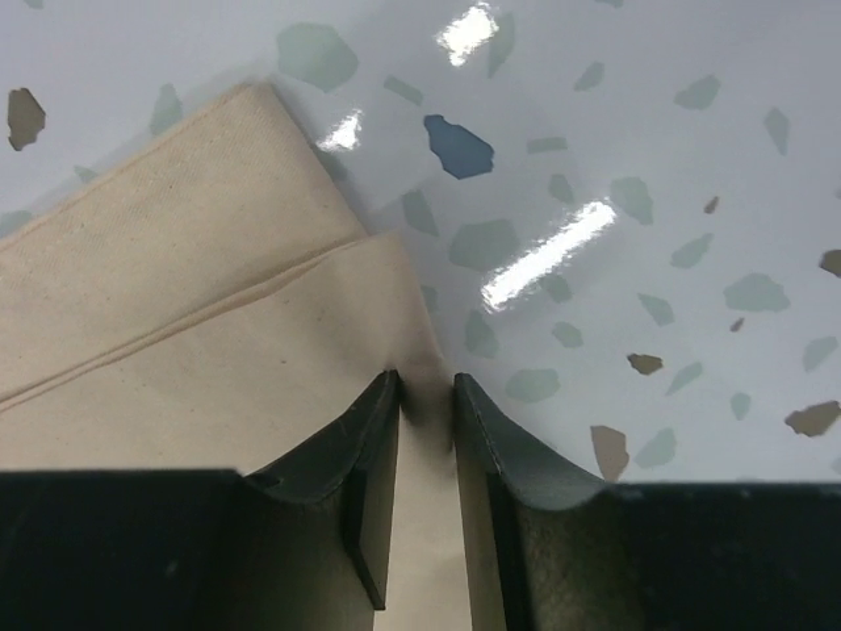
Find the distance between the cloth seen at (203,308) and the camera. [centimetres] A rough figure will do. Leave out the unit.
15
State whether the cloth seen at (203,308) appears left or right of the gripper.
left
